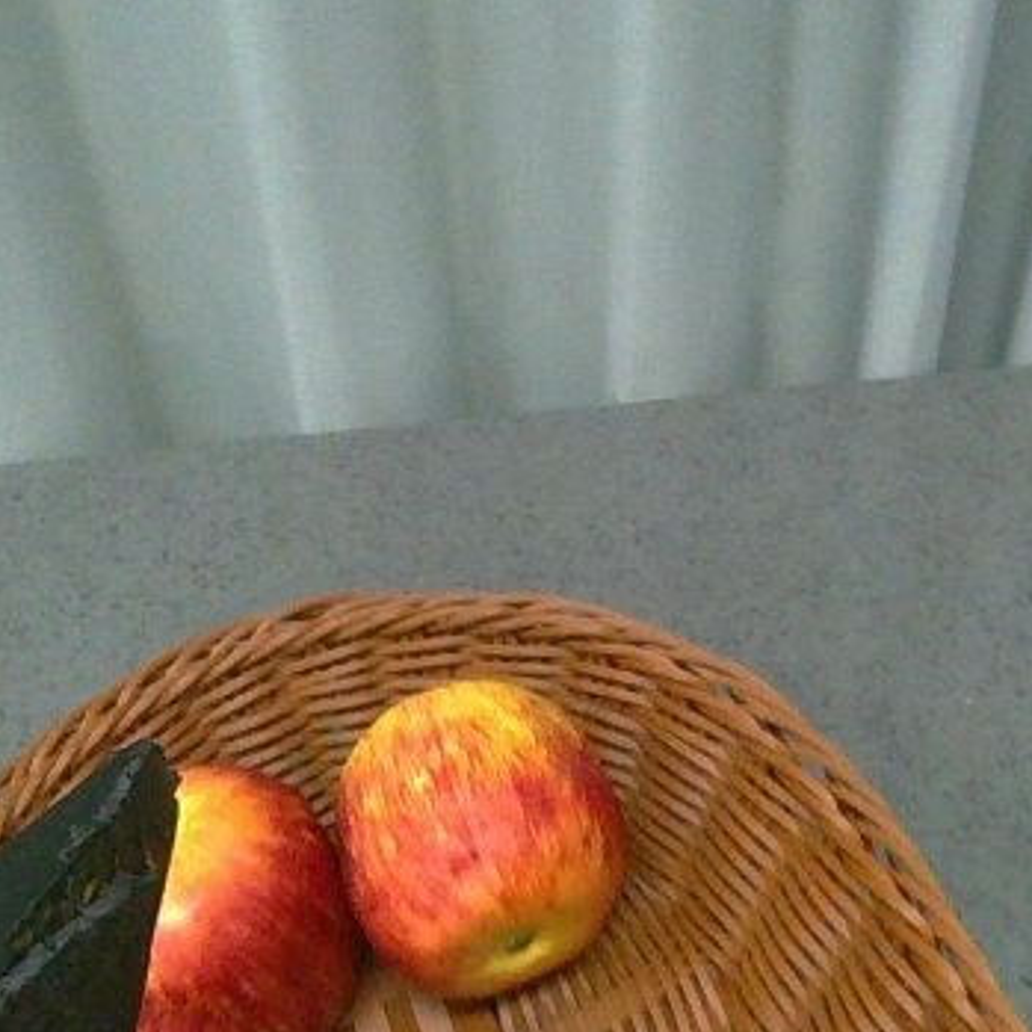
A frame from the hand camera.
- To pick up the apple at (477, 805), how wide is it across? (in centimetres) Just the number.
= 6.5
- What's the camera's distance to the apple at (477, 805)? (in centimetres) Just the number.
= 26.2
